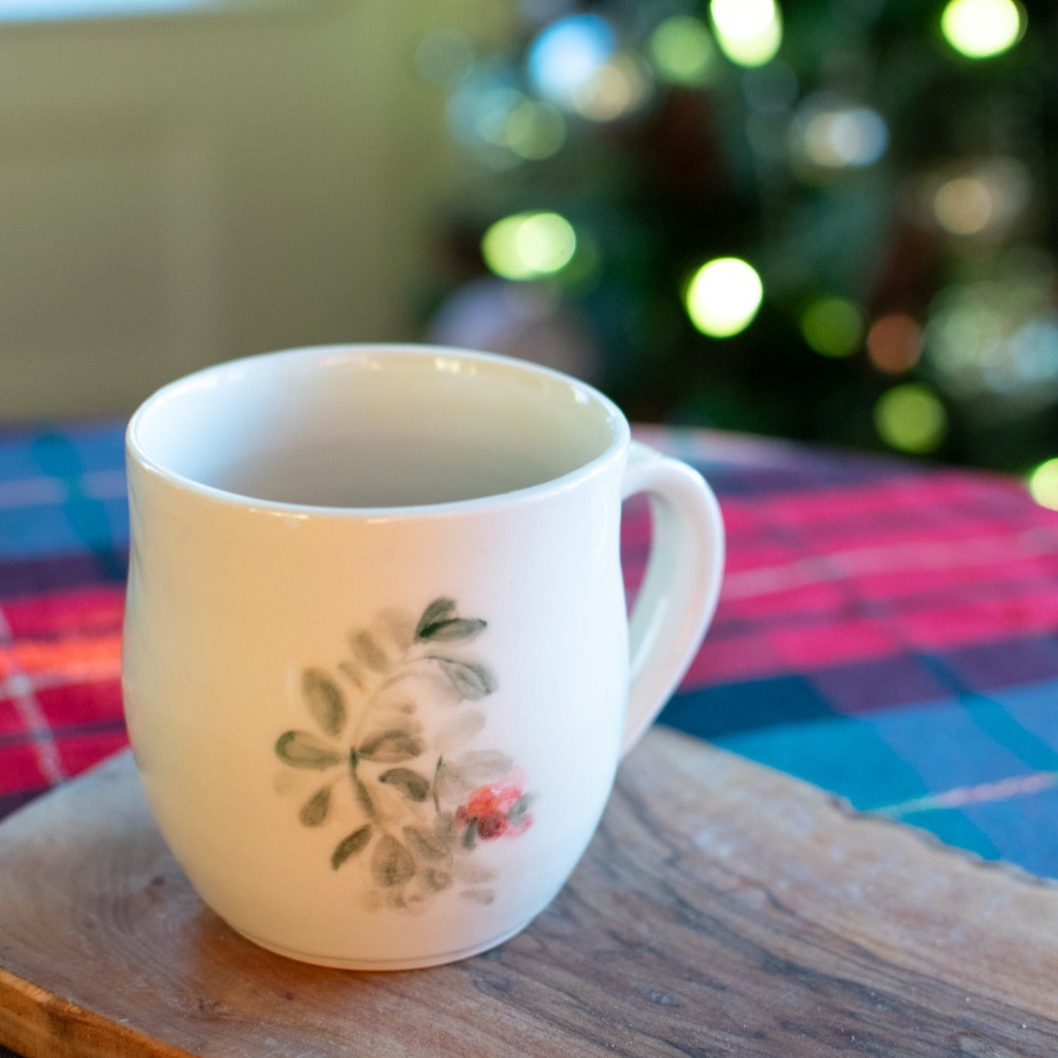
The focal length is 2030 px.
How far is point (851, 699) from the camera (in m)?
0.462
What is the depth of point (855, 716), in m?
0.454
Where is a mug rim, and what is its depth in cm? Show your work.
Pixel: (383, 511)
Edge pixels: (125, 431), (628, 435)
Size in the image = √((628 − 125)² + (435 − 431)²) = 503 px
Physical size ≈ 8.4 cm
Distance = focal length × physical size ÷ size in the image = 2030 × 8.4 ÷ 503 = 33.9 cm
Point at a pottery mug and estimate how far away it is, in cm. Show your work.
Pixel: (394, 637)
Edge pixels: (322, 963), (461, 353)
Size in the image = √((461 − 322)² + (963 − 353)²) = 626 px
Physical size ≈ 10.3 cm
Distance = focal length × physical size ÷ size in the image = 2030 × 10.3 ÷ 626 = 33.4 cm
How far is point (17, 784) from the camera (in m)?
0.409
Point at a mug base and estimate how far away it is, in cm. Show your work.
Pixel: (384, 963)
Edge pixels: (240, 935), (535, 916)
Size in the image = √((535 − 240)² + (935 − 916)²) = 296 px
Physical size ≈ 5.1 cm
Distance = focal length × physical size ÷ size in the image = 2030 × 5.1 ÷ 296 = 35.0 cm
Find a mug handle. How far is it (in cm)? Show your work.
Pixel: (670, 581)
Edge pixels: (623, 754), (683, 463)
Size in the image = √((683 − 623)² + (754 − 463)²) = 297 px
Physical size ≈ 5.6 cm
Distance = focal length × physical size ÷ size in the image = 2030 × 5.6 ÷ 297 = 38.3 cm
